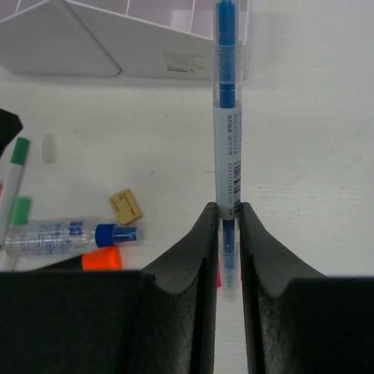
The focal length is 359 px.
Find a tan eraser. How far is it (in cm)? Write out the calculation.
Location: (125, 205)
Edges: (118, 192), (132, 222)
Size in the image = √((132 − 118)² + (222 − 192)²) = 33 px
Physical size ≈ 3.5 cm
Distance = focal length × physical size / size in the image = 359 × 3.5 / 33 = 38.1 cm
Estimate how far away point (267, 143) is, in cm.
37.7
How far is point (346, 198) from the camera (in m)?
0.356
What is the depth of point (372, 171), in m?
0.361
